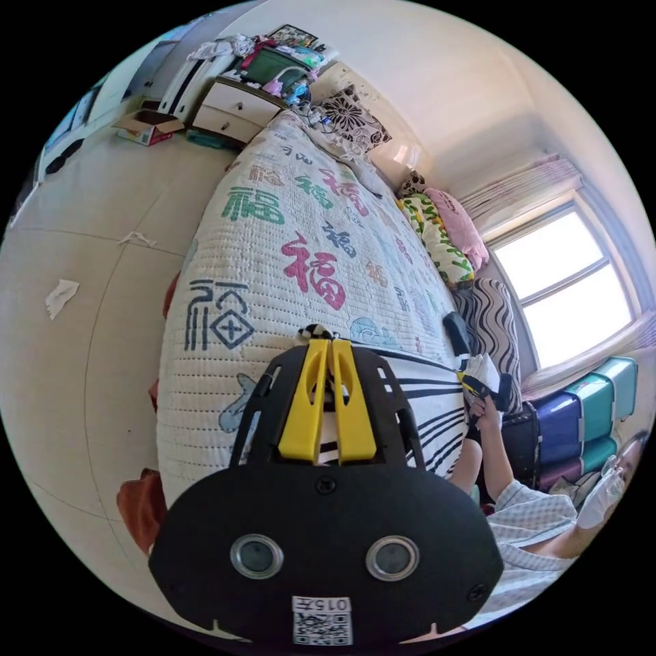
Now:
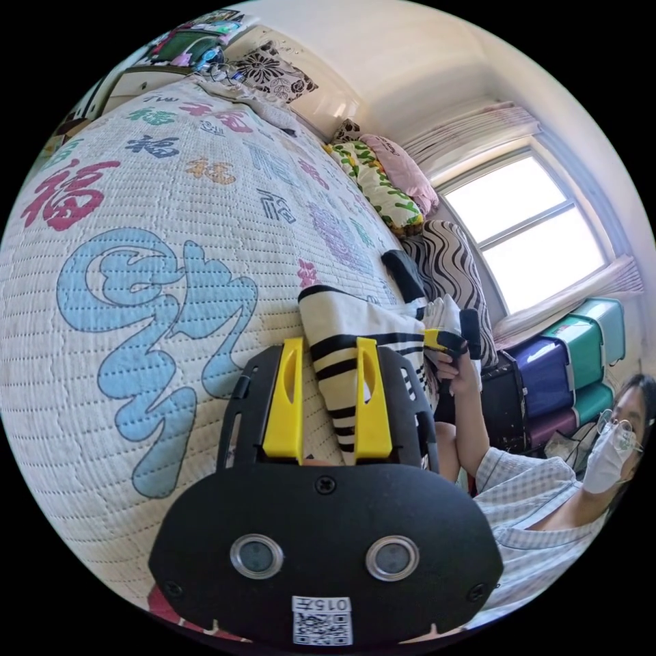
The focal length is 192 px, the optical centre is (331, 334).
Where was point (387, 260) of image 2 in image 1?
[446, 322]
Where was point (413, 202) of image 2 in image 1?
[466, 260]
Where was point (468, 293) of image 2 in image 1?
[504, 348]
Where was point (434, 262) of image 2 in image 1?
[480, 318]
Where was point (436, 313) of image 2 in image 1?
[475, 366]
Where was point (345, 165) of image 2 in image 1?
[413, 222]
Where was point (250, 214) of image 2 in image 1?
[396, 308]
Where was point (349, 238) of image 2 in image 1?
[427, 311]
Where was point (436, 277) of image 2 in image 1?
[480, 331]
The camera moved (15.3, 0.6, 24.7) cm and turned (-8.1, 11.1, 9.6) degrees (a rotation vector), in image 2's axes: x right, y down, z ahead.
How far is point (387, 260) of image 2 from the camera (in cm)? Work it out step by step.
Match in image 1: (446, 322)
Lens distortion: too large to triangulate
Estimated depth ~ 58.3 cm
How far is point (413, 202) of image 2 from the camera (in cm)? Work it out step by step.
Match in image 1: (466, 260)
Lens distortion: too large to triangulate
Estimated depth ~ 123.8 cm
